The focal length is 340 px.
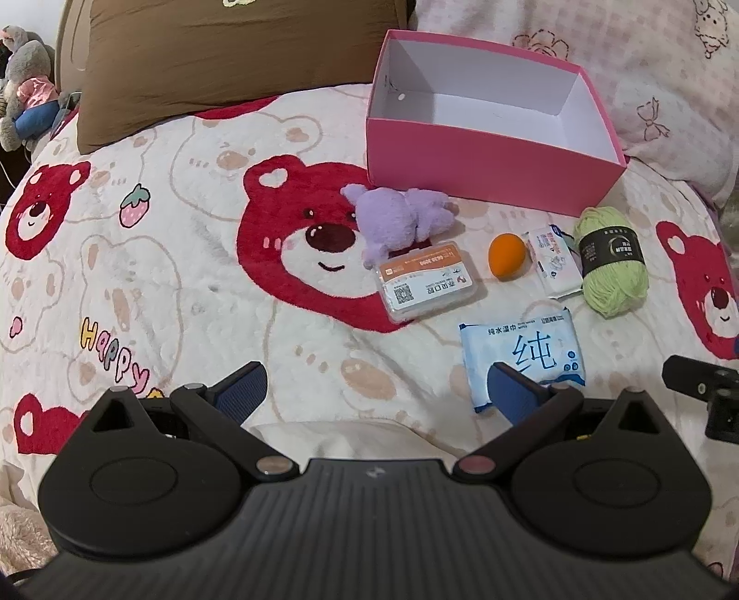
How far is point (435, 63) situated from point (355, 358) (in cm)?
40.7

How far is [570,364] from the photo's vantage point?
277mm

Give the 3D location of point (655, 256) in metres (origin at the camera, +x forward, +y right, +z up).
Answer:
(0.348, 0.381, 0.038)

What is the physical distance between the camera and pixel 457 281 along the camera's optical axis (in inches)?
12.48

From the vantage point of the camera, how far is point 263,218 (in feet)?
1.245

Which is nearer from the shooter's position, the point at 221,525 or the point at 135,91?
the point at 221,525

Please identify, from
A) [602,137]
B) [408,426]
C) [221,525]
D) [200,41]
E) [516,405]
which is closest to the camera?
[221,525]

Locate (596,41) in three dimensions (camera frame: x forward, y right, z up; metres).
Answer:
(0.325, 0.325, 0.355)

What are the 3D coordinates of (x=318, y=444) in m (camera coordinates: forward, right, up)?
(0.219, -0.038, -0.110)

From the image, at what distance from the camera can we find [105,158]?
0.438 metres

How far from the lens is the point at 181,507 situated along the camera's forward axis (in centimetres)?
4.3

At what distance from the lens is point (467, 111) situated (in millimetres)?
446

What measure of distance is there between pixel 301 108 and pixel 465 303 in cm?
35.8

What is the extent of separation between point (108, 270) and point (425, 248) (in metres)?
0.390

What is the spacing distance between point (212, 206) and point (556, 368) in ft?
1.388

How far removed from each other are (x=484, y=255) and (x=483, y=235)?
2.6 cm

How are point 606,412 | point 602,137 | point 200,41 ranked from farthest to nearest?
point 200,41 → point 602,137 → point 606,412

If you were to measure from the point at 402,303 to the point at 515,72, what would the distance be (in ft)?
1.224

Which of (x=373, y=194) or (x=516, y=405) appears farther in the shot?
(x=373, y=194)

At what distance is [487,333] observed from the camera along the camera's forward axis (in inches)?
11.98

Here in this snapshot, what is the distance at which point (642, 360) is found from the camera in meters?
0.295

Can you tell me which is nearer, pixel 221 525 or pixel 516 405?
pixel 221 525

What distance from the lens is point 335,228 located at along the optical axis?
1.219 ft
